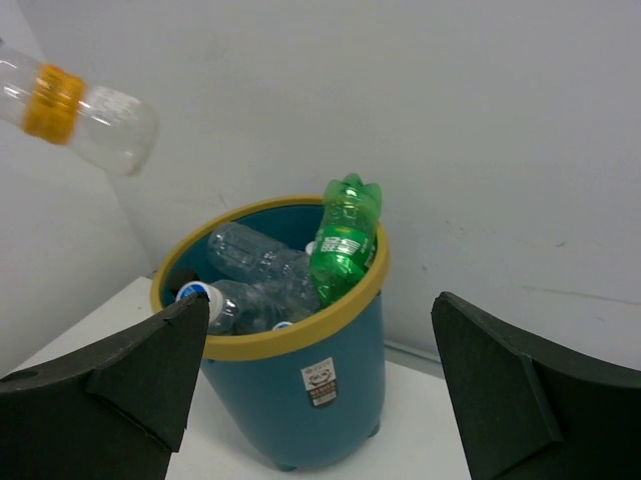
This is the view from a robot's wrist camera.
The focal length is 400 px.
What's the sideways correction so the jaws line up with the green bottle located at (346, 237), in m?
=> right: 0.021 metres
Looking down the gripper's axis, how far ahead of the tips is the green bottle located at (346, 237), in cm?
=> approx. 16.3 centimetres
